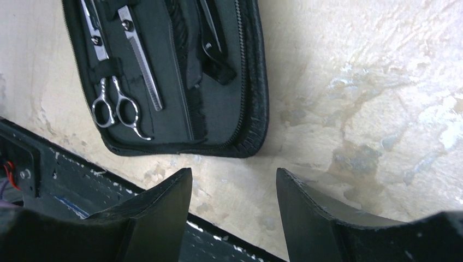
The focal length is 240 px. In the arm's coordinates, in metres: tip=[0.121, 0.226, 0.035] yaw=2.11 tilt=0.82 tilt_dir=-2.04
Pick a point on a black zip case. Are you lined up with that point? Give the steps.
Black zip case: pixel (171, 52)
Spot straight below the gripper: (251, 166)
Error right in the picture ≈ -0.058 m
Error up in the picture ≈ 0.082 m
Picture right, in the arm's axes = (cos(yaw), sin(yaw)) = (cos(2.11), sin(2.11)) = (-0.513, 0.858)
Picture up, in the arm's axes = (-sin(yaw), cos(yaw)) = (-0.858, -0.513)
Move = error right * picture right + error up * picture up = -0.058 * (-0.513, 0.858) + 0.082 * (-0.858, -0.513) = (-0.041, -0.092) m
New position = tip + move = (0.121, 0.226) + (-0.041, -0.092) = (0.080, 0.134) m
Length of the move = sqrt((-0.041)^2 + (-0.092)^2) = 0.101 m
Lined up (within 0.02 m)? 0.101 >= 0.02, so no
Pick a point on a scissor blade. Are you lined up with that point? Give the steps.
Scissor blade: pixel (94, 24)
Spot straight below the gripper: (251, 166)
Error right in the picture ≈ -0.147 m
Error up in the picture ≈ 0.113 m
Picture right, in the arm's axes = (cos(yaw), sin(yaw)) = (cos(2.11), sin(2.11)) = (-0.513, 0.858)
Picture up, in the arm's axes = (-sin(yaw), cos(yaw)) = (-0.858, -0.513)
Move = error right * picture right + error up * picture up = -0.147 * (-0.513, 0.858) + 0.113 * (-0.858, -0.513) = (-0.022, -0.184) m
New position = tip + move = (0.121, 0.226) + (-0.022, -0.184) = (0.099, 0.042) m
Length of the move = sqrt((-0.022)^2 + (-0.184)^2) = 0.185 m
Lined up (within 0.02 m)? 0.185 >= 0.02, so no
